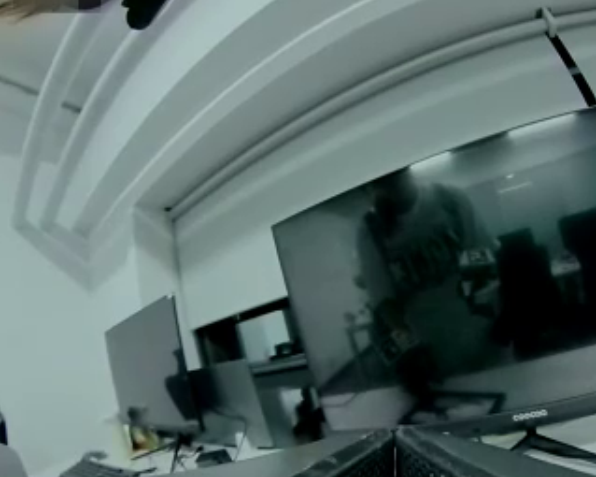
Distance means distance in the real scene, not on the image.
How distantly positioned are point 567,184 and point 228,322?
124.5cm

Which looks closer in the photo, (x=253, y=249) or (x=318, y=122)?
(x=318, y=122)

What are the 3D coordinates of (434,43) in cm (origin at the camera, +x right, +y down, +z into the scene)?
(36.1, -61.1, 72.5)

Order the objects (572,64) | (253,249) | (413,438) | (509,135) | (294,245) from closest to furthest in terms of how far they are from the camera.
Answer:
(413,438) → (509,135) → (294,245) → (572,64) → (253,249)

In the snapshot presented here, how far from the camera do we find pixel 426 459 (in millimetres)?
63

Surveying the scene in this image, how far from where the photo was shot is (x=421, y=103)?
30.11 inches

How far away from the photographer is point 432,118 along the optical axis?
73.6cm

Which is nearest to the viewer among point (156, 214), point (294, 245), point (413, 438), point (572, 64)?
point (413, 438)

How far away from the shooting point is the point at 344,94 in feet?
2.927

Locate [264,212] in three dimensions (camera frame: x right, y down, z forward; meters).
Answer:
(-0.123, -0.095, 1.073)

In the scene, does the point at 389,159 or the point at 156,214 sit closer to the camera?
the point at 389,159

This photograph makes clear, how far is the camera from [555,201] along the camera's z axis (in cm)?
23.0

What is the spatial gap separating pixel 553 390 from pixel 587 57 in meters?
0.918

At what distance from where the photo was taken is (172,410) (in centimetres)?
70.9

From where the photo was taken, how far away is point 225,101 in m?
0.993

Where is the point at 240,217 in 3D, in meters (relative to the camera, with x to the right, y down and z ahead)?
(-0.226, -0.081, 1.154)

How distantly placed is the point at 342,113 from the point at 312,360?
80.6cm

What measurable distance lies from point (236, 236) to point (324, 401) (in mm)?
848

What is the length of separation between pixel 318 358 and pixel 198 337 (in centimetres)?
107.5

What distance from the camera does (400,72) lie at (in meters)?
0.791

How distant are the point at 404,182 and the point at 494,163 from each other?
0.114 metres

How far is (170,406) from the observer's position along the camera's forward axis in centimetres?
71.5

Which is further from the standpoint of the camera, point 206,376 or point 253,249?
point 253,249
